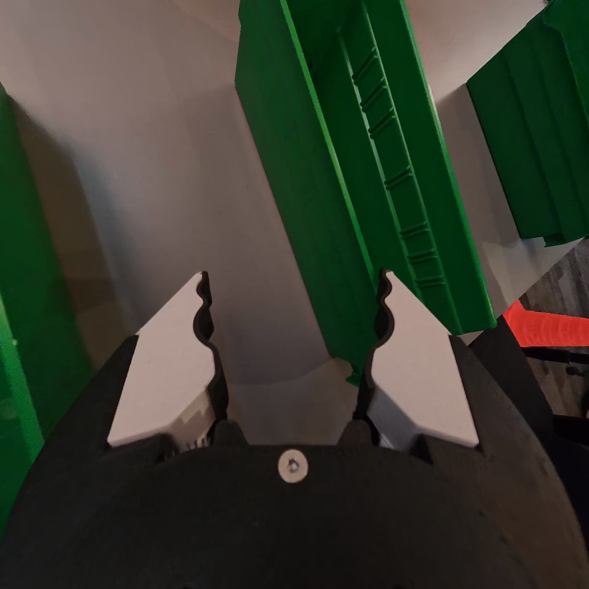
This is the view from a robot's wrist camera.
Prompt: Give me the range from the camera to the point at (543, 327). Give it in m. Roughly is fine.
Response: ~1.44 meters

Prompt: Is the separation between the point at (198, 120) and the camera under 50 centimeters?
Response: Yes

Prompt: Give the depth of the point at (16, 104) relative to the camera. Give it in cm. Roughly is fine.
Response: ~16 centimeters

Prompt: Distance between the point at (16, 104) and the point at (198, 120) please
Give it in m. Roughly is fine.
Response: ~0.11 meters

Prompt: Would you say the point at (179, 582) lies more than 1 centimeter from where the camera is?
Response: Yes

